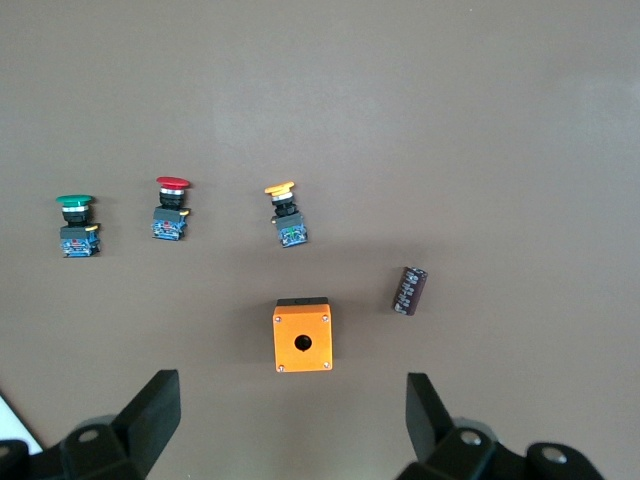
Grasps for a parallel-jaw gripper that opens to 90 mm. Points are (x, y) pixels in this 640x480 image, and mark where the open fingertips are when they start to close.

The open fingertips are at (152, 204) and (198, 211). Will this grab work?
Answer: Yes

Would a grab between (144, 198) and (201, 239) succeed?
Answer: Yes

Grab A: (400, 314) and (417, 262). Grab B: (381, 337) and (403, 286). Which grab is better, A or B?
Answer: A

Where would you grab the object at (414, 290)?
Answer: [[392, 283], [424, 293]]

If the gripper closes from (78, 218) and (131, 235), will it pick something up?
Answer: No

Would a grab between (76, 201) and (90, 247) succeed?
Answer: No

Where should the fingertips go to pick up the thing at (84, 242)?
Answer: [[51, 226], [114, 224]]

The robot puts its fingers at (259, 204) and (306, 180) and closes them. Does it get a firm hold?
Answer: Yes

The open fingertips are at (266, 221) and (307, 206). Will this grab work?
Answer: Yes

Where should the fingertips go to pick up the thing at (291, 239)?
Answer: [[266, 219], [307, 208]]

